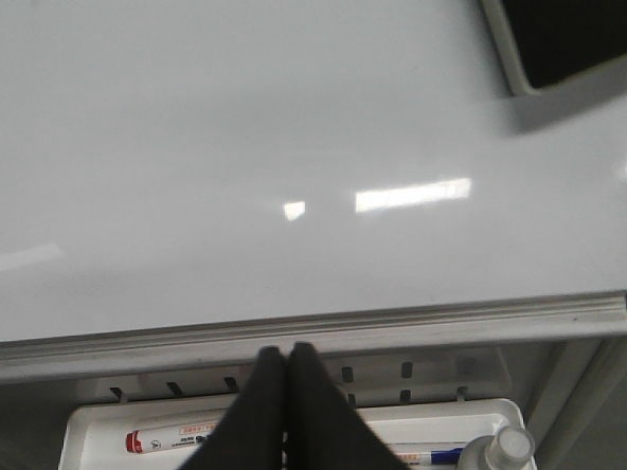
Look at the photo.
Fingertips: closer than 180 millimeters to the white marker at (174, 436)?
no
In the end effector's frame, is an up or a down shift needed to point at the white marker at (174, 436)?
down
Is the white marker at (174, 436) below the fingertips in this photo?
yes
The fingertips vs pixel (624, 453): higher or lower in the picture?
higher
